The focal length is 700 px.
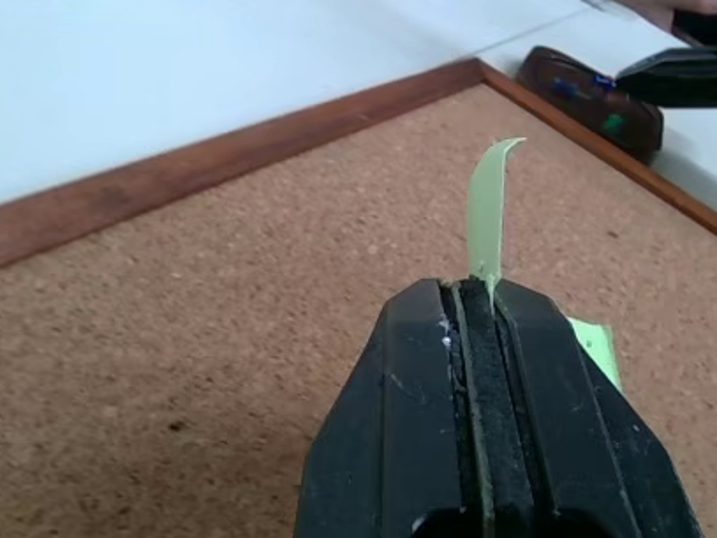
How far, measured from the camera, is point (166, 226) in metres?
0.186

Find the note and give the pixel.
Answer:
(492, 200)

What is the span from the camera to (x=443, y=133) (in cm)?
28.4

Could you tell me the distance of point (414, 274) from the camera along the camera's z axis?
8.15 inches

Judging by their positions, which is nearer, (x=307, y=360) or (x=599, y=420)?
(x=599, y=420)

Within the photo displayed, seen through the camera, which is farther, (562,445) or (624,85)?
(624,85)

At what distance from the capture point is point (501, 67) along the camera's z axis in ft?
1.270

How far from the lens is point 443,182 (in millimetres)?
253

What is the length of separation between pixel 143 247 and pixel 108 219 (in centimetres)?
1.3

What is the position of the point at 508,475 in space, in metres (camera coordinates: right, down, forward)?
(0.013, 0.018, 0.060)

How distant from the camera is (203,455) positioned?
0.140 metres

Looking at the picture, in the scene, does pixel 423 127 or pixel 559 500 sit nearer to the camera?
pixel 559 500

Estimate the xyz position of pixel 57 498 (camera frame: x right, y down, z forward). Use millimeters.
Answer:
(-53, 40, 125)

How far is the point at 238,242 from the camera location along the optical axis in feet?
0.625

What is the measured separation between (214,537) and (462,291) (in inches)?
2.96

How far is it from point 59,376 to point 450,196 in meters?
0.148

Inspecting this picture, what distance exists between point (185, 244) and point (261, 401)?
0.169 ft

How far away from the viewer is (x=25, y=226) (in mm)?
169
